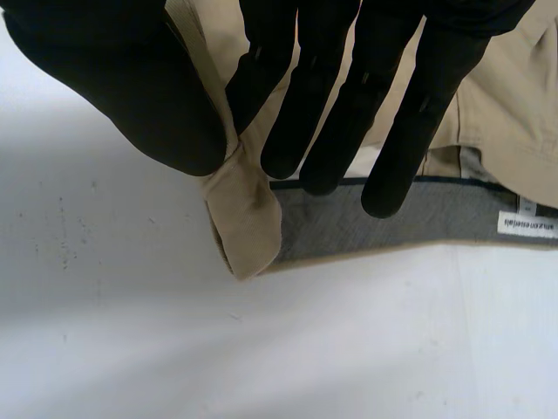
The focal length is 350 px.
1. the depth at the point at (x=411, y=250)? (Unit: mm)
~246 millimeters.
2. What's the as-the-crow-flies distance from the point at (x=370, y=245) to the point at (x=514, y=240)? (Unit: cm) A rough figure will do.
~12 centimeters.
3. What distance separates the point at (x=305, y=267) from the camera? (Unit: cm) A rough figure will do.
~23 centimeters.
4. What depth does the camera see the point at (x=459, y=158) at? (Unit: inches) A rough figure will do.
~10 inches.
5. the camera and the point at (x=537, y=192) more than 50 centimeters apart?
No.
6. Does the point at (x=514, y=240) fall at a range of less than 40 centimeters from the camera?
Yes.
